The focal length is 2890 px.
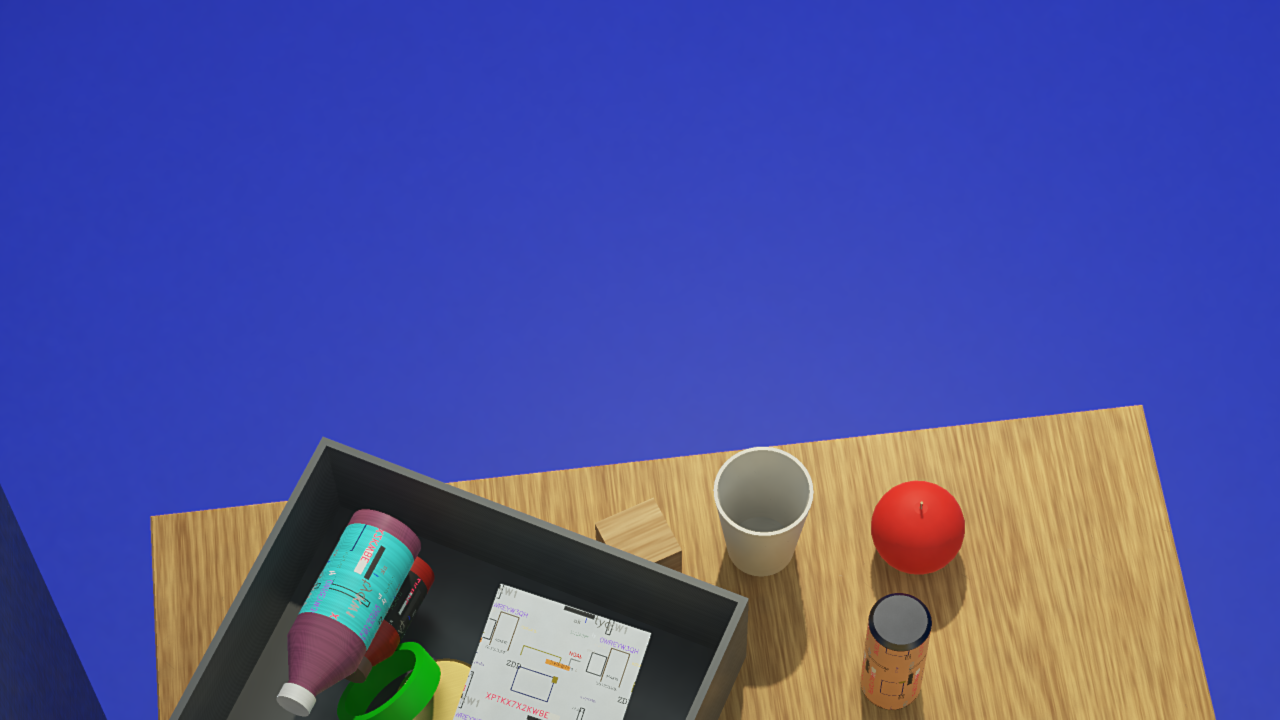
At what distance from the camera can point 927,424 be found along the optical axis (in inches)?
142.09

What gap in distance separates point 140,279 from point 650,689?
1.426 meters

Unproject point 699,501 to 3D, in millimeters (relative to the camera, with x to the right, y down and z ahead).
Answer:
(54, 128, 2617)

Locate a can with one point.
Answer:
(895, 650)

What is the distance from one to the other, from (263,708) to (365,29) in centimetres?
159.0

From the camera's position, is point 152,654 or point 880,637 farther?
point 152,654

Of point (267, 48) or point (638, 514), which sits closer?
point (638, 514)

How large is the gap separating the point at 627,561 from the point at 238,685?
14.19 inches

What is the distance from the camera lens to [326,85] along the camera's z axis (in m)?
3.876

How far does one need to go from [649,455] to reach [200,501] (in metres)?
0.557

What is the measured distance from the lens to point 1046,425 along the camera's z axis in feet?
8.694

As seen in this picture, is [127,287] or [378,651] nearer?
[378,651]

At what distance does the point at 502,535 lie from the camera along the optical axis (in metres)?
2.521

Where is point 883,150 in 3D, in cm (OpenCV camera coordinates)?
(32.1, -27.6, 381.2)

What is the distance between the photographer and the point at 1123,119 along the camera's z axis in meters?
3.830

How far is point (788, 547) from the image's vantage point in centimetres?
253.0

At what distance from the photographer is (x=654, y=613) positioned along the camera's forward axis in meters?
2.528

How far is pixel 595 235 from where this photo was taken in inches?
147.76
